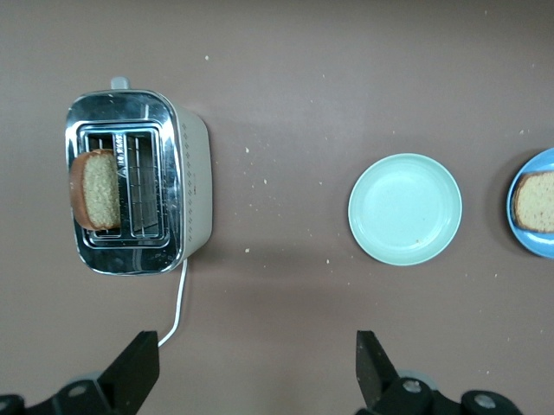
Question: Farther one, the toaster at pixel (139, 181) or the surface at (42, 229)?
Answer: surface at (42, 229)

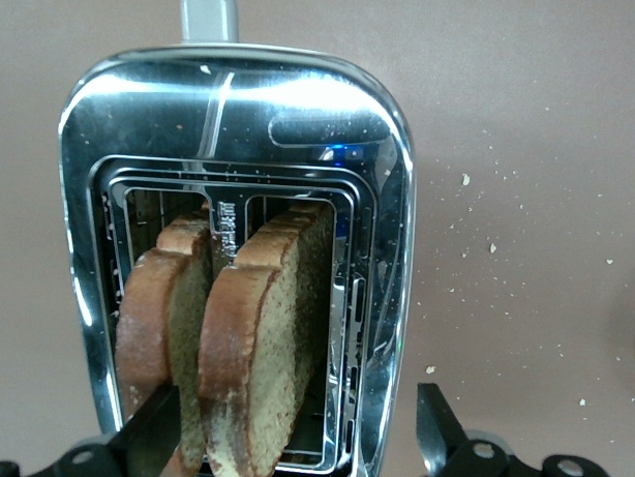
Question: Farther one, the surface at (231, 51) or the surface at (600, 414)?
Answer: surface at (600, 414)

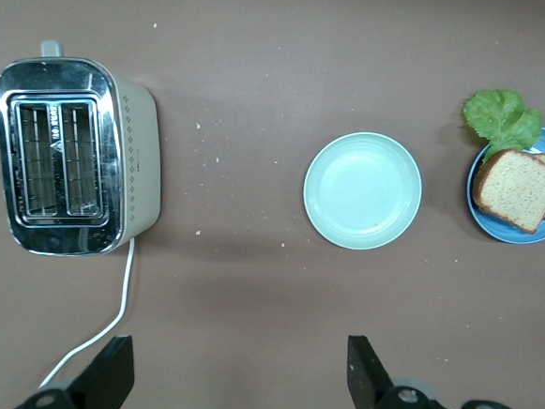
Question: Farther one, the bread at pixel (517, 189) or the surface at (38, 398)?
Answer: bread at pixel (517, 189)

